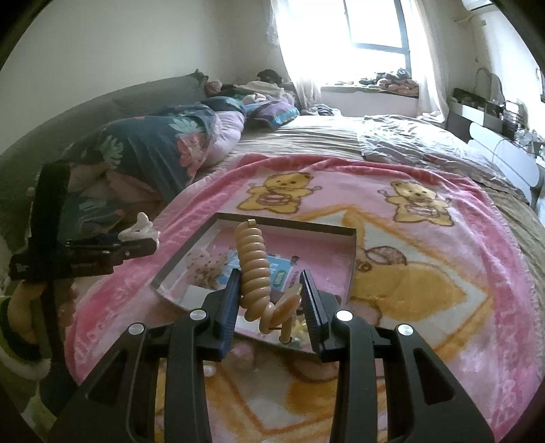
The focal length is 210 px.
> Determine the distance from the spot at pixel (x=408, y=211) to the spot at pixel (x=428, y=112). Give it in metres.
2.506 m
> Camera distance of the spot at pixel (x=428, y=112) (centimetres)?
174.9 cm
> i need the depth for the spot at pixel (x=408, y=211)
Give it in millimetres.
413 mm
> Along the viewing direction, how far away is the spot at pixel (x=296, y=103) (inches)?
88.2 in
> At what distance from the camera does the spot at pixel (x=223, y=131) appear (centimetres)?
83.1 cm
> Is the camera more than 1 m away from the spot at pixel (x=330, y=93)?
yes
